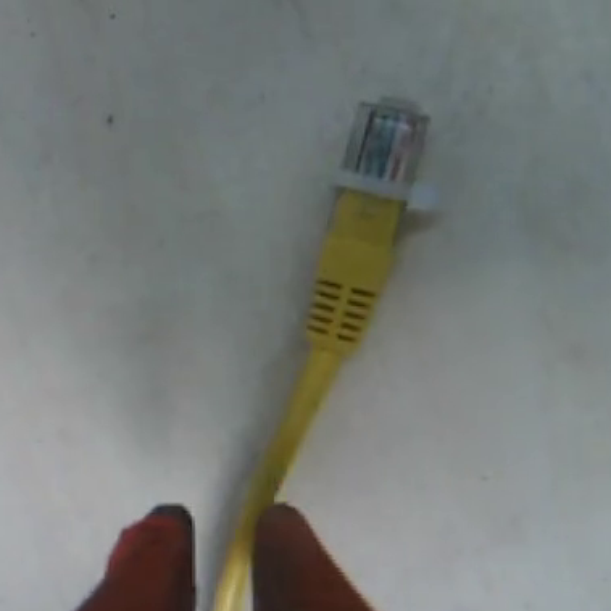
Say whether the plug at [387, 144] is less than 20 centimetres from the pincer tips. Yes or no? yes
